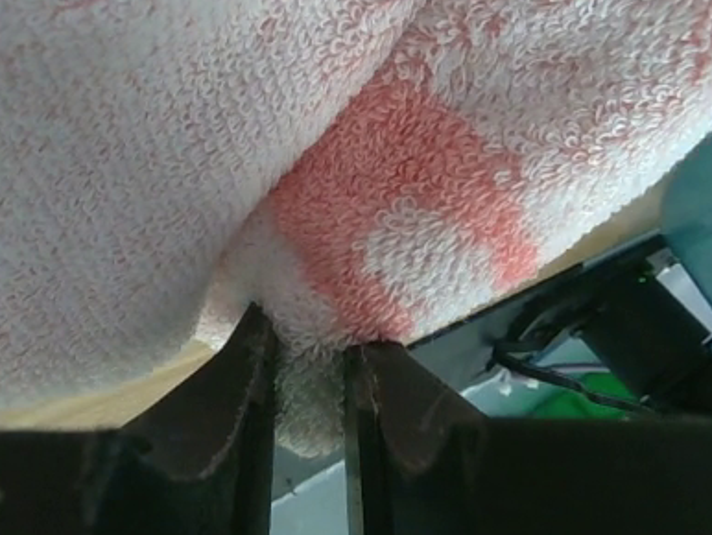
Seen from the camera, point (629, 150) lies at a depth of 11 cm.
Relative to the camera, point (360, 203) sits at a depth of 11 cm.
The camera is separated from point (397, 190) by 11 cm.
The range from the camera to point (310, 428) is 13 cm.
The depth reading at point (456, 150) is 11 cm.
